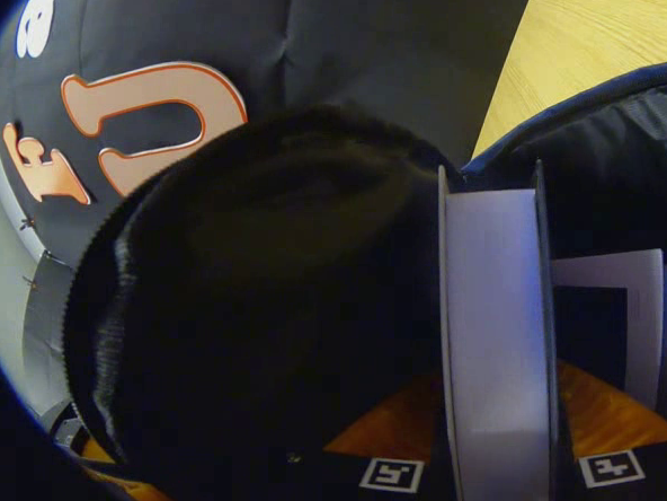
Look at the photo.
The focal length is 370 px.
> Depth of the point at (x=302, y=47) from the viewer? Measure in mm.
424 millimeters
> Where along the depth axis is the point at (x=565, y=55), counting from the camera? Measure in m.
0.246 meters
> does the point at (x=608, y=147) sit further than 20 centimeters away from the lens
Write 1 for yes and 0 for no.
0
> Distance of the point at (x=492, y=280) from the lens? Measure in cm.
10.2 centimeters
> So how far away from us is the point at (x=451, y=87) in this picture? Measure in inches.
18.4 inches
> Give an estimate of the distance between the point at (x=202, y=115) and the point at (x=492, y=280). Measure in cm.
54.1 centimeters
